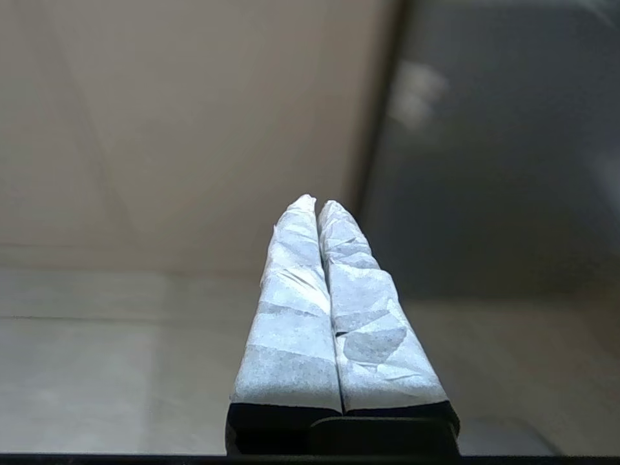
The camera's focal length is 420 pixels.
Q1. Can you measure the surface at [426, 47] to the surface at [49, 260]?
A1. 1.055 metres

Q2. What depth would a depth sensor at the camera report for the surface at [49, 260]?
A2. 1.094 metres

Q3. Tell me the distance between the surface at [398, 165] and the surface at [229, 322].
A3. 0.611 metres

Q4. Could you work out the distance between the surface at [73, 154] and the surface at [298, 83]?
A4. 0.469 metres

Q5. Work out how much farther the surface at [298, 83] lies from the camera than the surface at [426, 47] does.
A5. 0.130 metres

